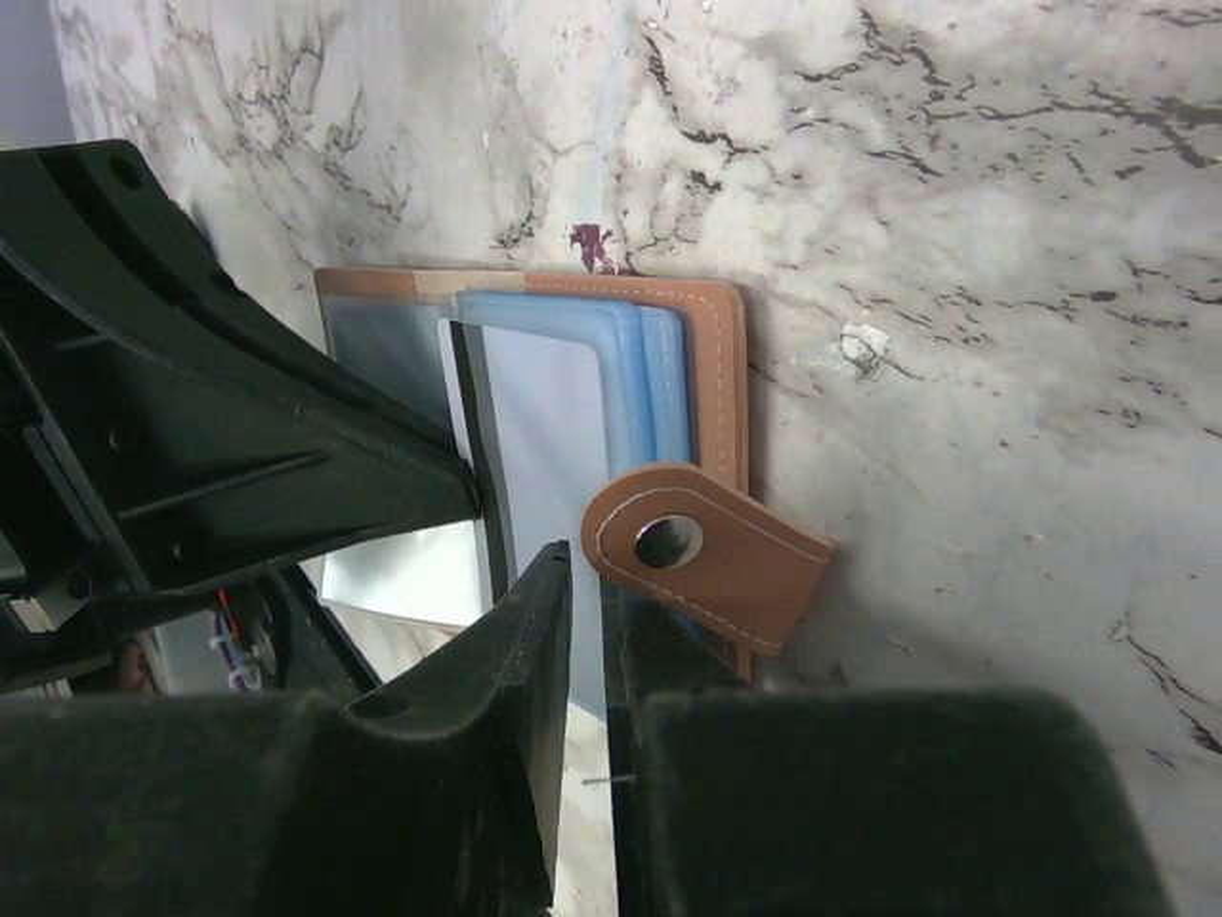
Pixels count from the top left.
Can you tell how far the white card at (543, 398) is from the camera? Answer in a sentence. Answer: The estimated depth of the white card at (543, 398) from the camera is 153 mm.
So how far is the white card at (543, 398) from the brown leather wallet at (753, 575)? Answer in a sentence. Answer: The real-world distance between the white card at (543, 398) and the brown leather wallet at (753, 575) is approximately 58 mm.
